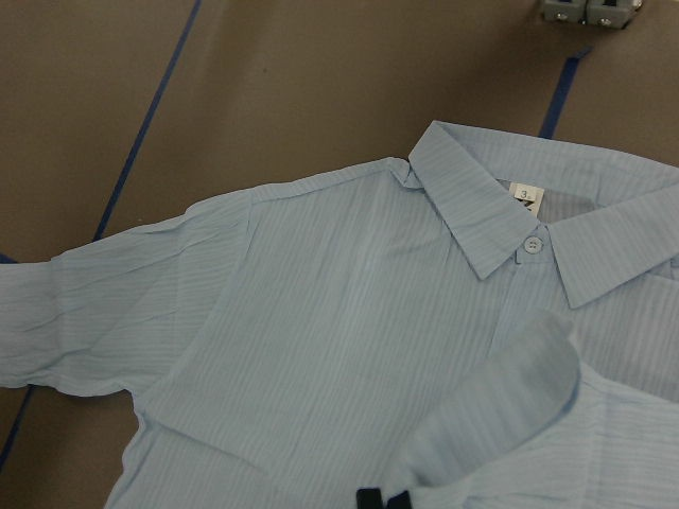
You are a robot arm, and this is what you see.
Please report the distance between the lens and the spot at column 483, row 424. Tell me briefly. It's about 25.3 cm away.
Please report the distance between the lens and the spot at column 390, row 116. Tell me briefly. It's about 43.6 cm away.
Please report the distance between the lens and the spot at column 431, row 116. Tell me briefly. It's about 42.3 cm away.
